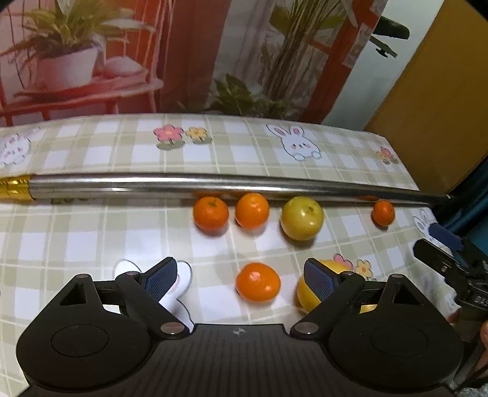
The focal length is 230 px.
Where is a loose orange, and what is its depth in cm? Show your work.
Pixel: (258, 282)
Edge pixels: (238, 273), (278, 294)
Size in the image = √((278 − 238)² + (294 − 273)²) = 45 px
Physical size ≈ 3.7 cm
Depth = focal length × physical size ÷ size in the image = 230 × 3.7 ÷ 45 = 18.9 cm
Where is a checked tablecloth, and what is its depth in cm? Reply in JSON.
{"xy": [91, 232], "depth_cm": 18.1}
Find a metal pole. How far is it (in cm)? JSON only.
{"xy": [213, 182], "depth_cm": 21.8}
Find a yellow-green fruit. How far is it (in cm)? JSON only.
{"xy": [301, 217], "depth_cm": 21.3}
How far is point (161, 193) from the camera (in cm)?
20.7
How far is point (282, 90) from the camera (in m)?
0.510
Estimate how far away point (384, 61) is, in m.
0.637
